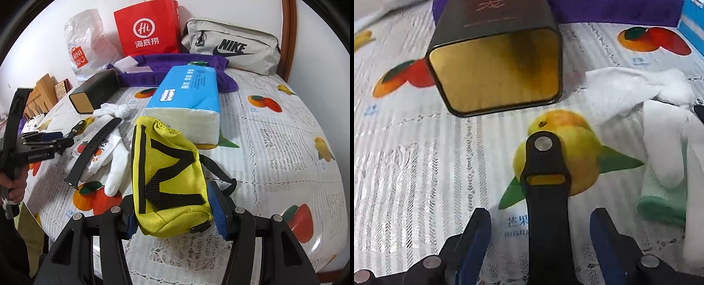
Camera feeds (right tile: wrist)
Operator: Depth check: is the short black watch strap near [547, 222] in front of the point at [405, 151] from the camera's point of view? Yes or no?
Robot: Yes.
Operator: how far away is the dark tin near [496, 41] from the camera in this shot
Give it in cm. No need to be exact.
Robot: 13 cm.
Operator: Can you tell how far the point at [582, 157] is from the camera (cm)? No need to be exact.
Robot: 15 cm.
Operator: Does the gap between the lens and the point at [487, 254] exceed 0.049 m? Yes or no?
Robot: Yes.
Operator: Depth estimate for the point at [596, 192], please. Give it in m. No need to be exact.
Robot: 0.13 m.
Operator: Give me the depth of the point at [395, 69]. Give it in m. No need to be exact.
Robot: 0.22 m.
